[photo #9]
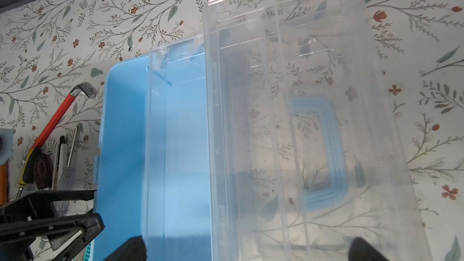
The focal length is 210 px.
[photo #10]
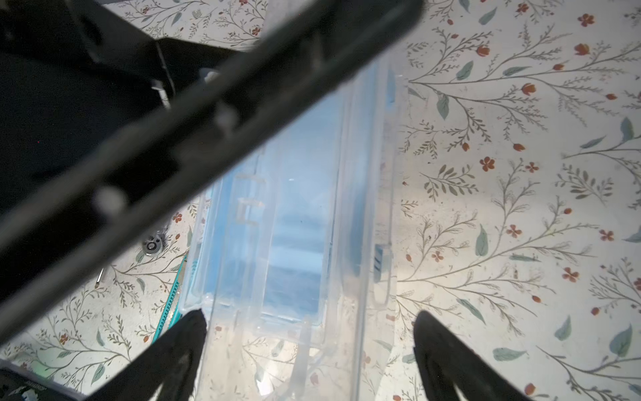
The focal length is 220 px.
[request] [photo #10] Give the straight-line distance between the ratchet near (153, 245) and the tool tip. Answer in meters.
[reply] 0.355 metres.
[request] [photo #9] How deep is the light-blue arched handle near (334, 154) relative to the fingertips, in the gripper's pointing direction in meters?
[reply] 0.150 metres.
